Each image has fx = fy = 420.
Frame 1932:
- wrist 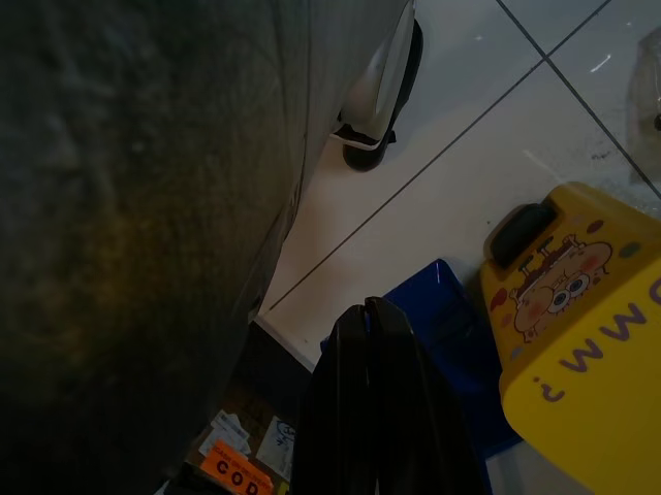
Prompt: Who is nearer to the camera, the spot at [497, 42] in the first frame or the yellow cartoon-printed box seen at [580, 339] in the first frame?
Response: The yellow cartoon-printed box seen at [580, 339] in the first frame

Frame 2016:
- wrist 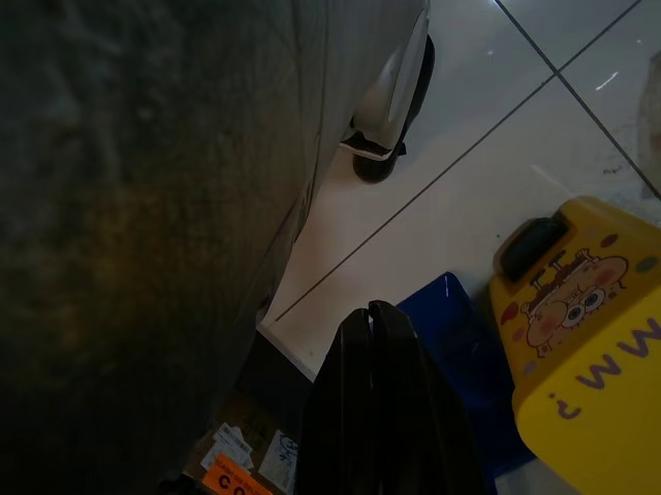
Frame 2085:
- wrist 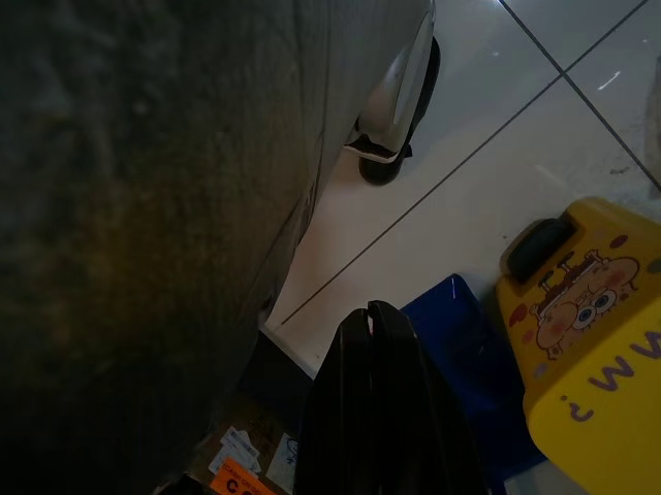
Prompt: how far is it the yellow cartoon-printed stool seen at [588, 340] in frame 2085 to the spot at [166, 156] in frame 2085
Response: 41.5 cm

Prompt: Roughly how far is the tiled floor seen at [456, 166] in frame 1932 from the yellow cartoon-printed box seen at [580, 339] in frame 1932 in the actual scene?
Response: 30.3 cm

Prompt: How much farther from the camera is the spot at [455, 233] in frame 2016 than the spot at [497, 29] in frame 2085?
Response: 9.7 cm

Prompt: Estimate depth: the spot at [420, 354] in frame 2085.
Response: 8.3 cm

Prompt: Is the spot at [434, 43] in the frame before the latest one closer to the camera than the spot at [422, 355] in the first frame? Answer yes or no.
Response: No

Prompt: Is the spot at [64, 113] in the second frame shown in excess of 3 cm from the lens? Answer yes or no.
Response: Yes

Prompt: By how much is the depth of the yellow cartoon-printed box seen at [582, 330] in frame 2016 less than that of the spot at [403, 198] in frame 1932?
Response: 24.2 cm

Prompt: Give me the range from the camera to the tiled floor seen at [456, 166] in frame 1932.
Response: 59.9 cm

